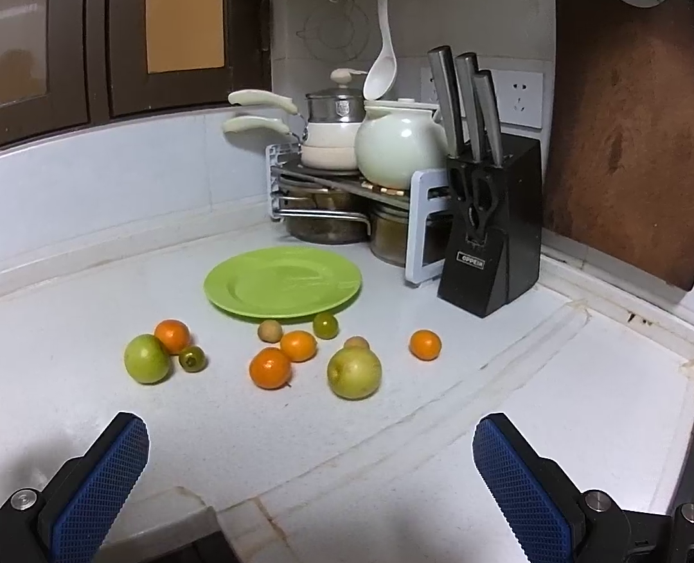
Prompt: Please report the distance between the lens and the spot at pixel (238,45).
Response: 725 millimetres

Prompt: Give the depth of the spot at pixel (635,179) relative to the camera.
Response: 418 millimetres

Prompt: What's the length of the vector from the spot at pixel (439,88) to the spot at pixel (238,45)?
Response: 545 millimetres

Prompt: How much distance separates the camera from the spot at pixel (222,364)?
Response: 405 millimetres

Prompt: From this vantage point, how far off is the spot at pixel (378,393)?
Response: 374 millimetres

